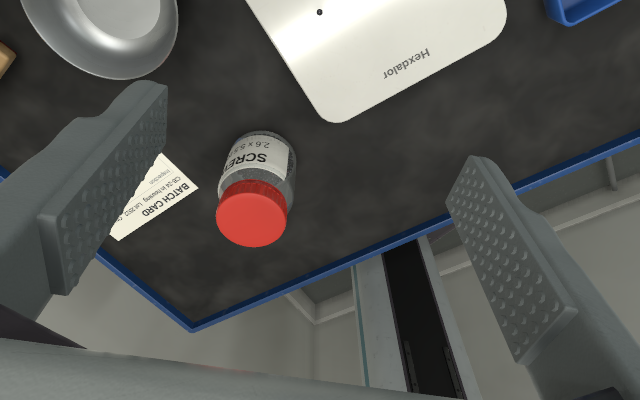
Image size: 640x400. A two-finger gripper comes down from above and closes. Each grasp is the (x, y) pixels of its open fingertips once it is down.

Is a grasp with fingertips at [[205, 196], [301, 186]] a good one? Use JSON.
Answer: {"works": true}

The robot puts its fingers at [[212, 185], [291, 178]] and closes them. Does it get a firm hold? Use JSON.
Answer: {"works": true}

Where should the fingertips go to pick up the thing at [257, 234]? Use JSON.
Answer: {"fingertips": [[209, 189], [300, 207]]}

